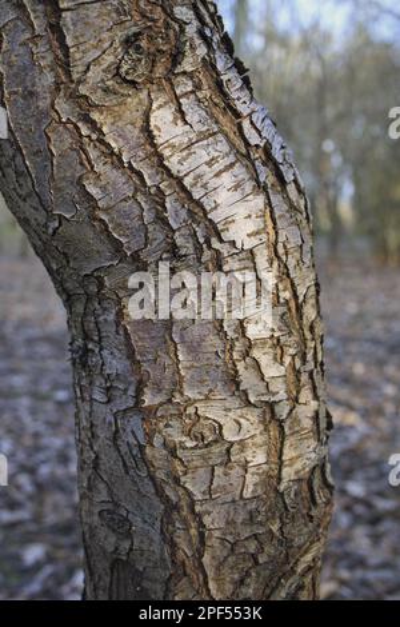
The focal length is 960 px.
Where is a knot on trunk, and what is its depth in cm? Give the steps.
Location: (150, 52)
Opposite edges: (127, 82), (171, 23)
Size in the image = sqrt((171 - 127)^2 + (82 - 23)^2) = 74 px
Real size: about 6.0 cm
Distance from the camera = focal length * real size / size in the image = 960 * 6.0 / 74 = 77.8 cm
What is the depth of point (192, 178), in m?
0.819
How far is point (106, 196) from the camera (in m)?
0.812
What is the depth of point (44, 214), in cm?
82.9
